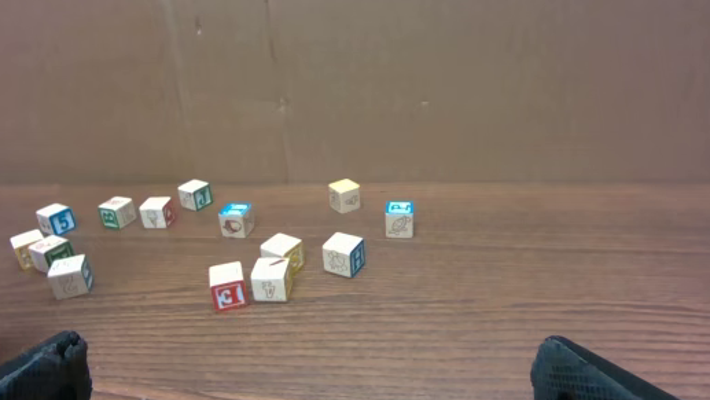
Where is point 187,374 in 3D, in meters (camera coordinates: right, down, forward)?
(-0.128, 0.133, 0.331)

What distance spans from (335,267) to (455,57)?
293 millimetres

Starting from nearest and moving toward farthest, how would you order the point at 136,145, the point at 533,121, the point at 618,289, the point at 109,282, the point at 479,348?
the point at 479,348 < the point at 618,289 < the point at 109,282 < the point at 533,121 < the point at 136,145

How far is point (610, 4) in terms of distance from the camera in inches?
19.70

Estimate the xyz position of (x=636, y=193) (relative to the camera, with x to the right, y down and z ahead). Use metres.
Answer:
(0.344, -0.009, 0.570)

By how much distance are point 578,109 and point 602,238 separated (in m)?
0.168

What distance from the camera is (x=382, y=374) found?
12.94 inches

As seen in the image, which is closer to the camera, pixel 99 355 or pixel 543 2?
pixel 99 355

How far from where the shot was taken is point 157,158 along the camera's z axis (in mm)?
653

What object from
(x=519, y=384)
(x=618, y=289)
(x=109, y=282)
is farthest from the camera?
(x=109, y=282)

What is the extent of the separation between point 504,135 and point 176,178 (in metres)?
0.474

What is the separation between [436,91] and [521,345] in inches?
12.85

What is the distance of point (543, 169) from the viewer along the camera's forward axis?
59.9cm

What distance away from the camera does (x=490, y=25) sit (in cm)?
52.2

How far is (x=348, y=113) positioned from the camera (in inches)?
23.11

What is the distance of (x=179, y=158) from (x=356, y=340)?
16.87 inches

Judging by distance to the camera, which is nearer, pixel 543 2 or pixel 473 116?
pixel 543 2

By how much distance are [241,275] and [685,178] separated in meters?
0.557

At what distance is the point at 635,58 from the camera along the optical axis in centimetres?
52.3

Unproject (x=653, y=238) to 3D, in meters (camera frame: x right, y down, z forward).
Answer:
(0.304, 0.039, 0.477)

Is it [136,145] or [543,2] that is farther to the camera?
[136,145]

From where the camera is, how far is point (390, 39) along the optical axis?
1.768ft

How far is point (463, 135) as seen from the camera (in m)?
0.586
